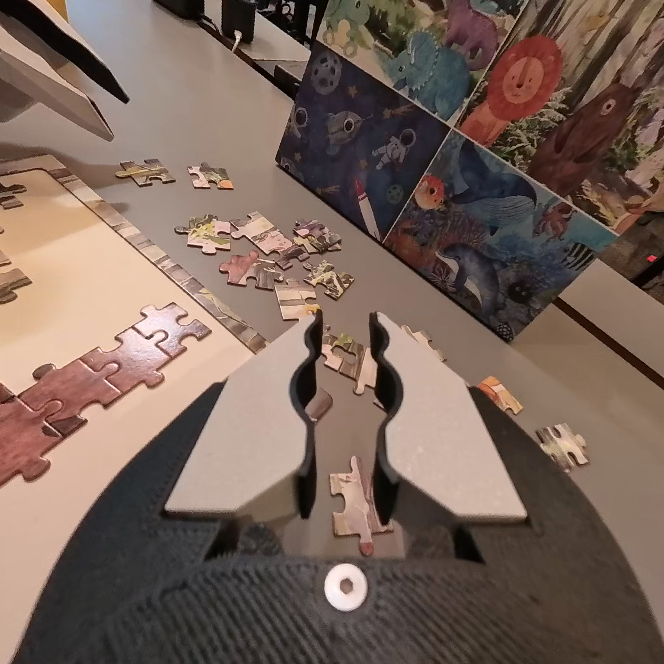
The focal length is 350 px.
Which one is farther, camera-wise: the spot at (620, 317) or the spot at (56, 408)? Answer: The spot at (620, 317).
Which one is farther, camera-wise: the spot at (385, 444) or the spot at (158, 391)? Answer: The spot at (158, 391).
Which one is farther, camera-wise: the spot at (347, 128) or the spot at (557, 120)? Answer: The spot at (347, 128).
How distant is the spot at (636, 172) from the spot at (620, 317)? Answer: 22.3 cm.
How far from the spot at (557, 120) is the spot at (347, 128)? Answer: 17.2 cm.
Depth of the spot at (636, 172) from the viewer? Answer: 23.0 cm.
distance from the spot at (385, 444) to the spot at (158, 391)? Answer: 16.5 cm.
